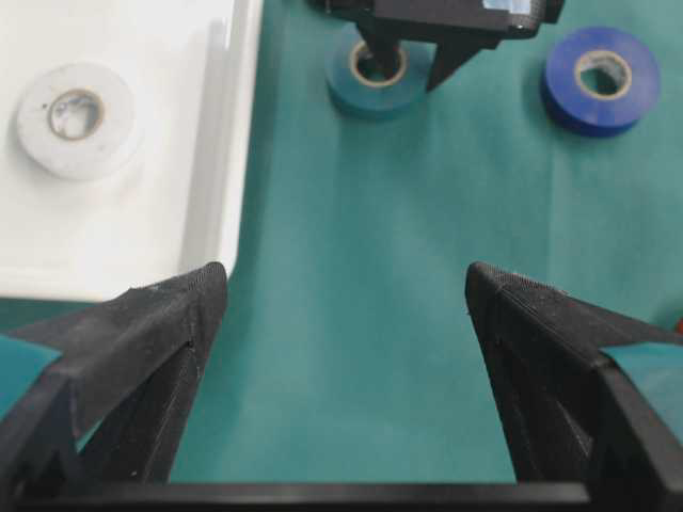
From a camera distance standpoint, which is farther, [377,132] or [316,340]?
[377,132]

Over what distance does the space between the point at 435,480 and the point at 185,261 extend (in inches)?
8.00

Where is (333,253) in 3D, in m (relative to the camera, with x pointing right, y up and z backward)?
(0.000, -0.002, -0.434)

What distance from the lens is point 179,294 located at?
13.6 cm

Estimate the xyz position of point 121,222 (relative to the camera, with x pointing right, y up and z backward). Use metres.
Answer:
(-0.137, 0.018, -0.440)

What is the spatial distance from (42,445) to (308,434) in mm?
325

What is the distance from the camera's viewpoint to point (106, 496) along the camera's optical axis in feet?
0.28

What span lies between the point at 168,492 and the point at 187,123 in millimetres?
403

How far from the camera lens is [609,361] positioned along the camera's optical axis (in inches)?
3.82

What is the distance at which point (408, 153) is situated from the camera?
453mm

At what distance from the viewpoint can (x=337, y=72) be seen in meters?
0.46

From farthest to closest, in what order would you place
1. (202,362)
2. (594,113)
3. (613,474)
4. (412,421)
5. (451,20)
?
(594,113) → (412,421) → (451,20) → (202,362) → (613,474)

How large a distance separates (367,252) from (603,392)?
0.34 metres

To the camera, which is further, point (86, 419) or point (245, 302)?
point (245, 302)

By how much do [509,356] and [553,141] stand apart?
349 millimetres

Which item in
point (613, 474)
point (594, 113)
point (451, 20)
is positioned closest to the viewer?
point (613, 474)

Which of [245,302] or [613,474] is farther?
[245,302]

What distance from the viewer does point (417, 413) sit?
1.330 feet

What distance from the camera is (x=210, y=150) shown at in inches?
17.71

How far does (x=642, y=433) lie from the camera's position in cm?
8.6

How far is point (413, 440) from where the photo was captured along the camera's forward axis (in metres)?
0.40

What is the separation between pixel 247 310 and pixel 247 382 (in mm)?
44

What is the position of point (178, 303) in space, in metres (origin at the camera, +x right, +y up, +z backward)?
(-0.030, -0.010, -0.134)
